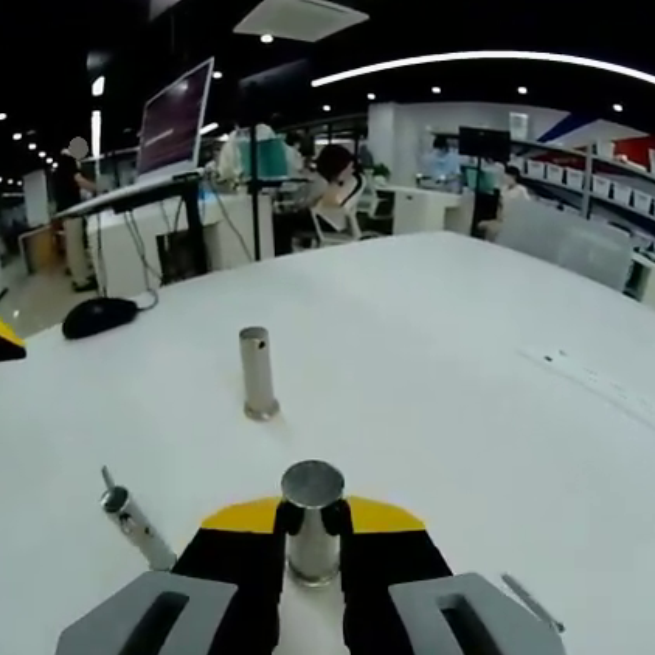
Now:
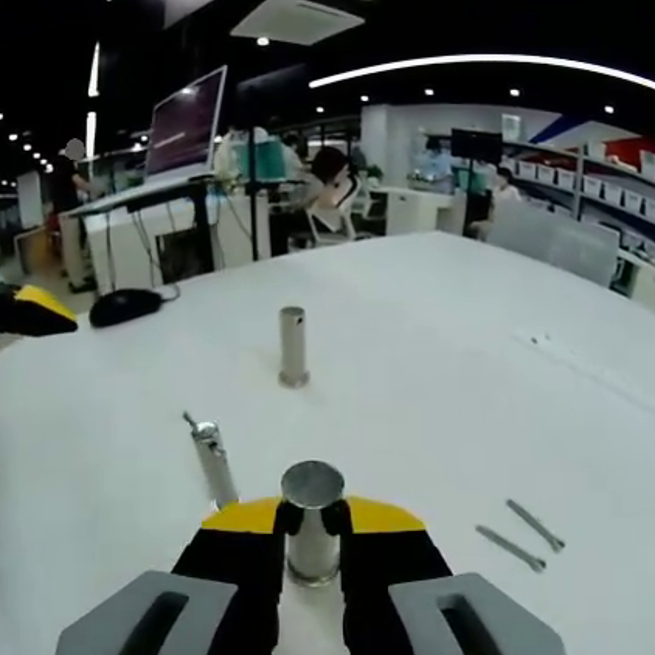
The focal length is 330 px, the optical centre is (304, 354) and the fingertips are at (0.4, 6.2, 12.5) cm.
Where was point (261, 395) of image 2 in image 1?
[227, 424]
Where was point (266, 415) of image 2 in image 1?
[231, 447]
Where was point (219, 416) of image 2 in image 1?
[184, 443]
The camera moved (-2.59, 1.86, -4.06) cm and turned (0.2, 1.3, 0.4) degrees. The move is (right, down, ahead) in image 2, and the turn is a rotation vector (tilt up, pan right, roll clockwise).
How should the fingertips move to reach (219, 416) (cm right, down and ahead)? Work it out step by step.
In image 1: (184, 443)
Lens distortion: too large to triangulate
Depth by eye ≈ 24.3 cm
Right of the camera ≈ -6.5 cm
Down from the camera ≈ 4.7 cm
From the fingertips = (right, down, depth) - fingertips = (-6.5, 4.7, 24.3) - (0.4, 6.2, 12.5) = (-6.9, -1.5, 11.8) cm
Between the fingers? no
